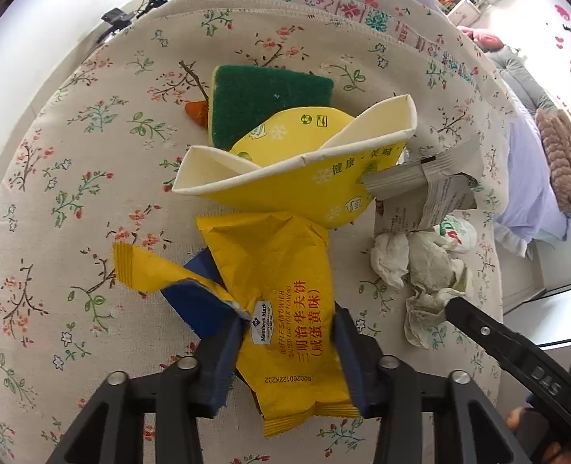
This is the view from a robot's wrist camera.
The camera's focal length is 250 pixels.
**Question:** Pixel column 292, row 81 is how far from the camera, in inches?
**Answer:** That's 5 inches.

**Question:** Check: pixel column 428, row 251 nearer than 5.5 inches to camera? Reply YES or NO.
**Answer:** NO

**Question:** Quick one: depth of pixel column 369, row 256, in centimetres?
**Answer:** It's roughly 19 centimetres from the lens.

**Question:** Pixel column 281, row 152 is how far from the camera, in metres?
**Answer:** Pixel column 281, row 152 sits about 0.13 metres away.

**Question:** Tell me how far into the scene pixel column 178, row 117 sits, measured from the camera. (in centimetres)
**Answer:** Approximately 17 centimetres.

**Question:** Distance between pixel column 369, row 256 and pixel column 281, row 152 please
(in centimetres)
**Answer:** I'd say 11 centimetres.

